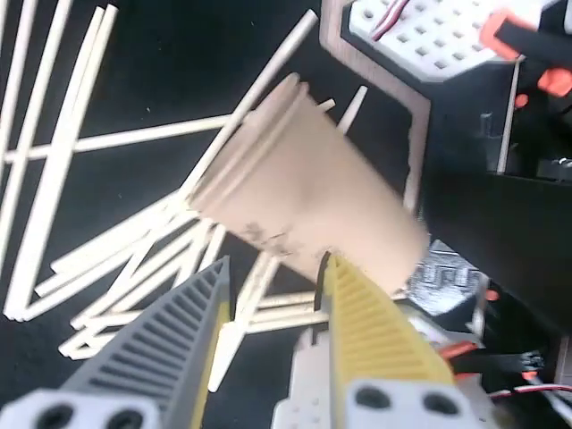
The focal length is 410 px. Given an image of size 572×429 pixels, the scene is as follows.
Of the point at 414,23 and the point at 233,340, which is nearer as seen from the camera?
the point at 414,23

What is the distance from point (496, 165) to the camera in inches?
8.33

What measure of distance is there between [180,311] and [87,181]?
18.5 centimetres

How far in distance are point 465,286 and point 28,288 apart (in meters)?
0.270

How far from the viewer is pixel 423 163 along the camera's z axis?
0.222 m

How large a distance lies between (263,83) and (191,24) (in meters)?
0.054

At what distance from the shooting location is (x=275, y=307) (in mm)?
244

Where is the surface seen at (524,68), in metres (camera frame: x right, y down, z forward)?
(0.125, -0.071, 0.205)

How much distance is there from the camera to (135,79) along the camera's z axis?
0.244 m

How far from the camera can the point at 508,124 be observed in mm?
209

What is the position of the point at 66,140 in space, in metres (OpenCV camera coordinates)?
(-0.131, -0.043, 0.255)

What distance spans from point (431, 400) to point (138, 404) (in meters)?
0.053

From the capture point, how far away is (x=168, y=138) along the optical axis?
245 millimetres

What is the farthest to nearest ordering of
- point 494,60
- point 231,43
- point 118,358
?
point 231,43, point 494,60, point 118,358

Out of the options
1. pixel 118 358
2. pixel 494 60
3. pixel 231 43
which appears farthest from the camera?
pixel 231 43

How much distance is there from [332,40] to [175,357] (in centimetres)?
18.9

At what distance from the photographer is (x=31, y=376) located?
27.7cm

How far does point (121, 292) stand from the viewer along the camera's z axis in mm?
258

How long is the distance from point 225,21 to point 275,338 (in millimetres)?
187

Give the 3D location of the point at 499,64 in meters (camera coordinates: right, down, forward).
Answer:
(0.113, -0.073, 0.207)

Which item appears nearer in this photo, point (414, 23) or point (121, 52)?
point (414, 23)

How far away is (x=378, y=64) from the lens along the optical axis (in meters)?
0.220

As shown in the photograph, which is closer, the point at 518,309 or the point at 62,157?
the point at 518,309
